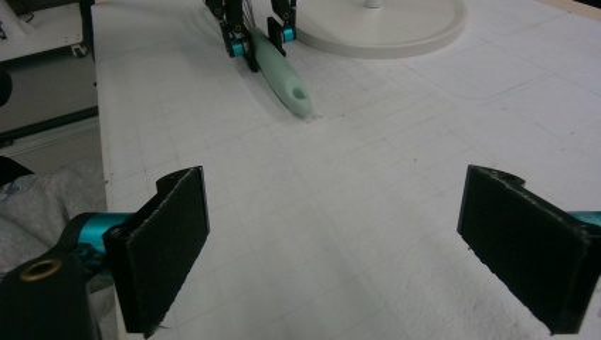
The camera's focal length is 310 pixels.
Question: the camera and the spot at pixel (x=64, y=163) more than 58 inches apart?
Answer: no

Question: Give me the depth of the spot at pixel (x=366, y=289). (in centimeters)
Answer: 15.6 centimeters

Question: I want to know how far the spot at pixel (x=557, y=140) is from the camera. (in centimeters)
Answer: 21.5 centimeters

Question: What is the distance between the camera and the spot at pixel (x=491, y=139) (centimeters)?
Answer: 22.1 centimeters

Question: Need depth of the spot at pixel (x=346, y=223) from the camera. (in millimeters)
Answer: 182 millimeters

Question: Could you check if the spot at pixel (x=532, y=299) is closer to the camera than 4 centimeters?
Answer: no

